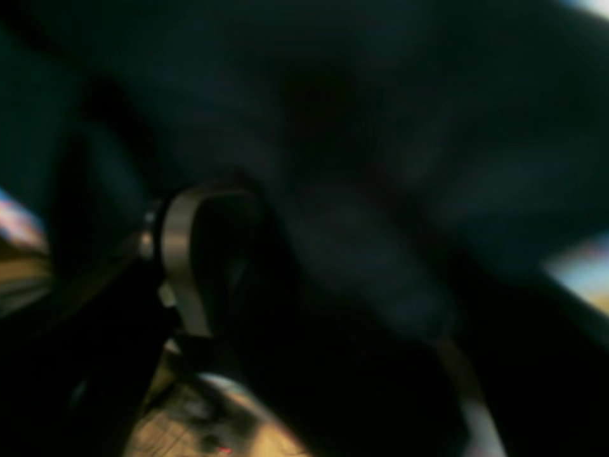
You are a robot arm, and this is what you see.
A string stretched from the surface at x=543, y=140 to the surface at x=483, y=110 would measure 1.9 cm.
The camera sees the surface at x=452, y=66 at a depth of 10.1 cm.
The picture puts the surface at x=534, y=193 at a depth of 9.8 cm.
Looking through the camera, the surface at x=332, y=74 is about 11.6 cm away.
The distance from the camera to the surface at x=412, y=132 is 11.1 cm.
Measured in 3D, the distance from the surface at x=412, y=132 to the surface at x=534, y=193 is 4.0 cm.
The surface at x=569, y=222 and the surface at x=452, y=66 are 5.5 cm apart.
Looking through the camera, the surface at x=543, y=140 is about 9.6 cm away.
